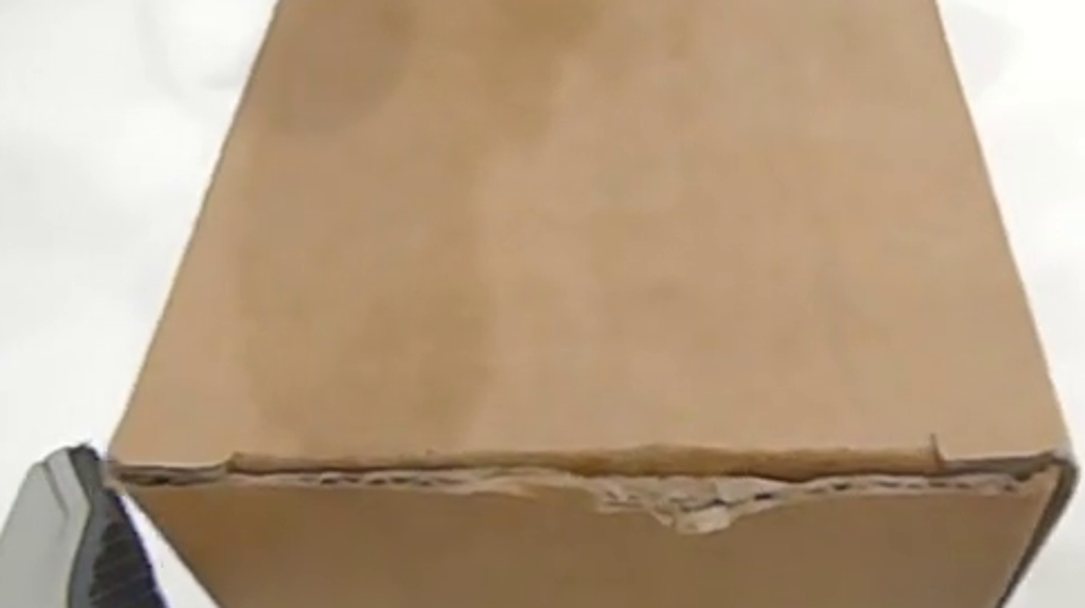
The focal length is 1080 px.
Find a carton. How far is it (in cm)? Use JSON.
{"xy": [598, 271], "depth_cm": 9.4}
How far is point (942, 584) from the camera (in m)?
0.10
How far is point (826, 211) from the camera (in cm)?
9.7
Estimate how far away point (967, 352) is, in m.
0.09
